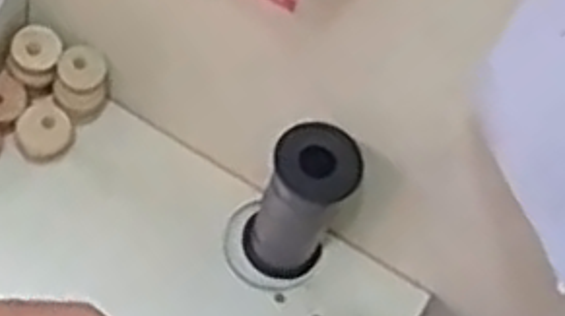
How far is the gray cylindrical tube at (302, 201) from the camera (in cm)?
73.0
